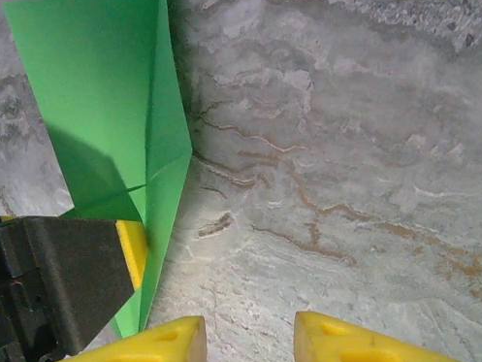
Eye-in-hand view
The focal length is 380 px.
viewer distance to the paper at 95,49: 7.3 inches
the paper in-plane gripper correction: 2.9 inches left / 2.2 inches up
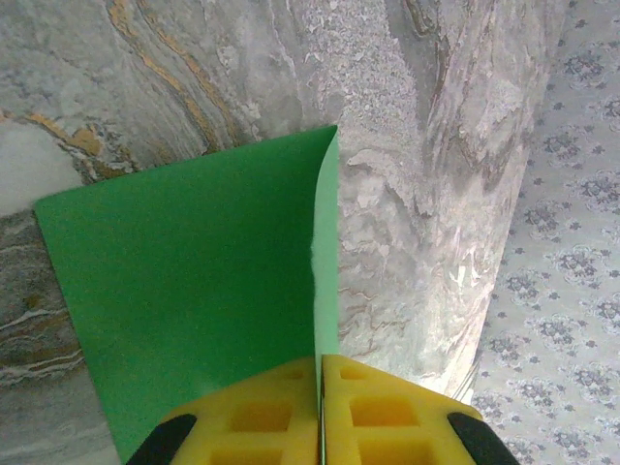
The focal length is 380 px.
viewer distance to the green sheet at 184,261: 3.5 inches
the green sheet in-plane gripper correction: 1.2 inches left / 1.1 inches up
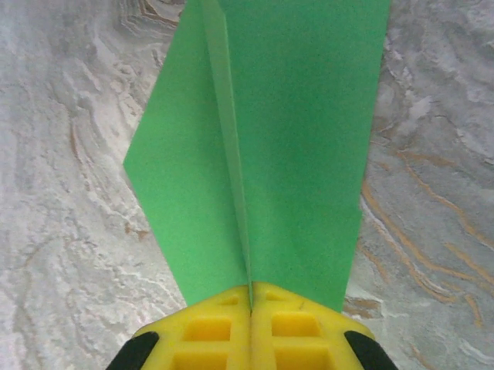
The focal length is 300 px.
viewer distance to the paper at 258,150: 4.6 inches
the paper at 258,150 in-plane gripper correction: 0.1 inches right / 1.4 inches up
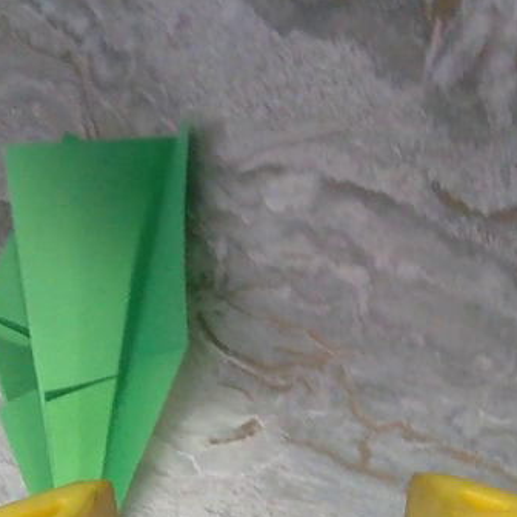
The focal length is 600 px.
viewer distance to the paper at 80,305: 9.2 inches
